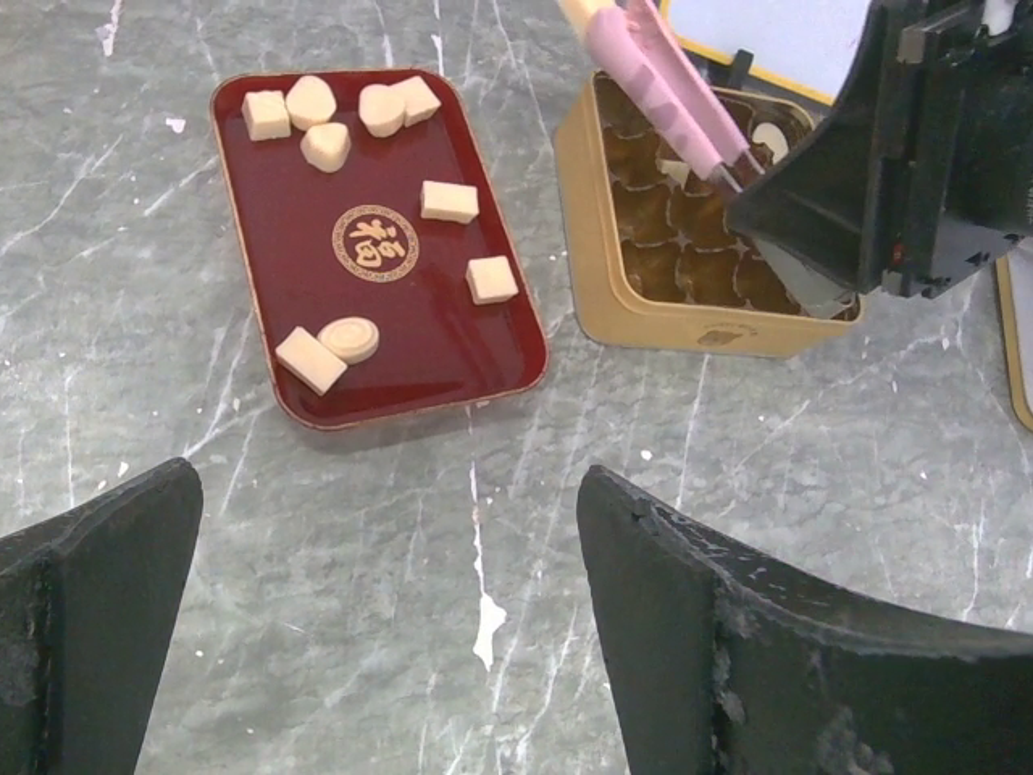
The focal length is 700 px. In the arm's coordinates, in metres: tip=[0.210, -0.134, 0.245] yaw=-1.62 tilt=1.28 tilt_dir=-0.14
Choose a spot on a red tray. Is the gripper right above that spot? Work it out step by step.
Red tray: at (460, 354)
Where the gripper would land: (264, 584)
Error right in the picture ~ 0.105 m
Error up in the picture ~ 0.140 m
Picture right, in the arm's axes = (cos(yaw), sin(yaw)) = (cos(-1.62), sin(-1.62)) = (-0.049, -0.999)
Picture up, in the arm's axes = (-sin(yaw), cos(yaw)) = (0.999, -0.049)
Move = error right * picture right + error up * picture up = 0.105 * (-0.049, -0.999) + 0.140 * (0.999, -0.049) = (0.135, -0.112) m
Goal = tip + move = (0.210, -0.134) + (0.135, -0.112) = (0.345, -0.246) m
Length of the move = sqrt(0.135**2 + (-0.112)**2) = 0.175 m
Lined up (within 0.02 m)? 0.175 >= 0.02, so no
